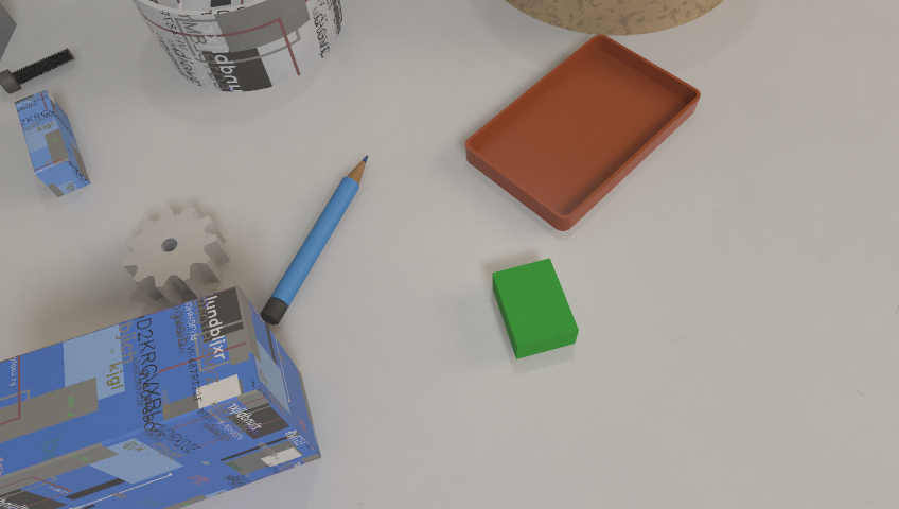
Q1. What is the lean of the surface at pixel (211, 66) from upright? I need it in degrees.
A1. 2 deg

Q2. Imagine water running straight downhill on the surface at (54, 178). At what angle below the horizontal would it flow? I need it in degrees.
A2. 90 deg

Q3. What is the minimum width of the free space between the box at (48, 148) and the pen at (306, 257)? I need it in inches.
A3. 5.0 inches

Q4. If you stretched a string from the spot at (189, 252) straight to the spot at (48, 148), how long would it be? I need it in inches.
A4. 4.1 inches

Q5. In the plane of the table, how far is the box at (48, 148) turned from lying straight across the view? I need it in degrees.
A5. 61 deg

